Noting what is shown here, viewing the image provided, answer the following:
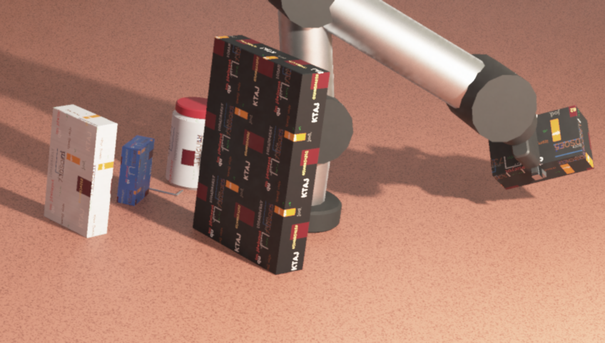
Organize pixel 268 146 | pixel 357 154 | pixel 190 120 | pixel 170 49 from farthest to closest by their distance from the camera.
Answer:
pixel 170 49
pixel 357 154
pixel 190 120
pixel 268 146

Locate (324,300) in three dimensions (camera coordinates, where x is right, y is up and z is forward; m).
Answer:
(0.031, -0.176, 2.242)

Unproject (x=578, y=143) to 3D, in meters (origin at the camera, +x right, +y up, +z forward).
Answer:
(0.431, 0.044, 2.569)

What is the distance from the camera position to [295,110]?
7.324 feet

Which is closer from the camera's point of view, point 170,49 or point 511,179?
point 511,179

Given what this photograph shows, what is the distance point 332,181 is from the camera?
8.960 ft

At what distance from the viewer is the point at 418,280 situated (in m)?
2.358

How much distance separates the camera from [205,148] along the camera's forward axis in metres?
2.393

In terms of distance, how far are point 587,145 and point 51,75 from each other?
1070mm

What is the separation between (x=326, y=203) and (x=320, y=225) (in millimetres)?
49

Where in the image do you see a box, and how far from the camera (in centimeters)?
[80, 170], 233.3 centimeters

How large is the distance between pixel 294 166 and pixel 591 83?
4.972 feet

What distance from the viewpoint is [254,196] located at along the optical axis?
7.613 feet

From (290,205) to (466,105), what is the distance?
1.011 ft

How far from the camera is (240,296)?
7.276 feet

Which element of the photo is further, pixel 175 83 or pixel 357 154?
pixel 175 83

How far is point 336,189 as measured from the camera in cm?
269.5

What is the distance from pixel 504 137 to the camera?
7.849ft
